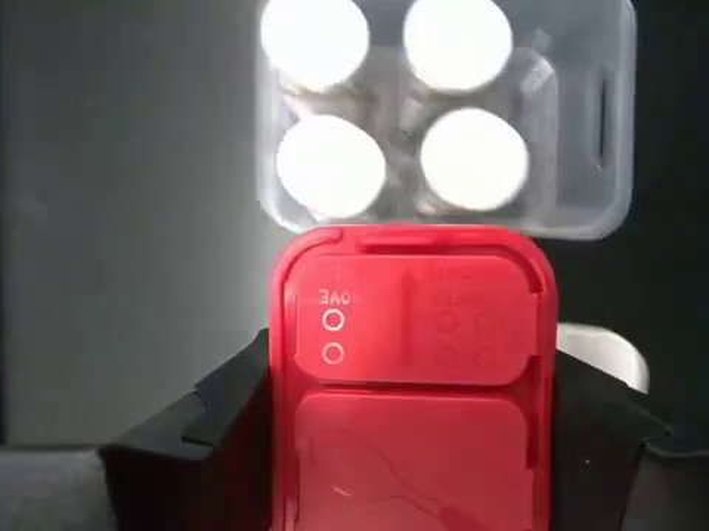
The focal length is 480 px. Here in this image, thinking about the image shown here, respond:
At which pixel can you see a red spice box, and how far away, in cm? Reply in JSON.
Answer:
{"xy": [415, 387], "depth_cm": 7.6}

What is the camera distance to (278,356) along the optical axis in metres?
0.079

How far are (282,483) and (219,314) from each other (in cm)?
28.1

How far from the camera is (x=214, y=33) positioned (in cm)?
33.9

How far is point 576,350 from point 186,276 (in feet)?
0.855

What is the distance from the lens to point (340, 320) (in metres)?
0.076

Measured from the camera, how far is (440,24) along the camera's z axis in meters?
0.229

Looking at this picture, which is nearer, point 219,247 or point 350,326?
point 350,326

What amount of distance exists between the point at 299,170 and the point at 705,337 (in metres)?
0.312

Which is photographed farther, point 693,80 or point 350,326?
point 693,80

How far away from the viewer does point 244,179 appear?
1.121ft

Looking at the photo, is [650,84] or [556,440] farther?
[650,84]

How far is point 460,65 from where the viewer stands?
229 millimetres

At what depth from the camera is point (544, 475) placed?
80mm

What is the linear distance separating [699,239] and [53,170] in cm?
46.6

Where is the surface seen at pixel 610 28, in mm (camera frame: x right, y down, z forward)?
(143, -133, 269)

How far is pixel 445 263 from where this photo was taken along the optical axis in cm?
7.5

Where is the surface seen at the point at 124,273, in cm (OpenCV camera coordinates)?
(-16.8, 0.6, 34.6)
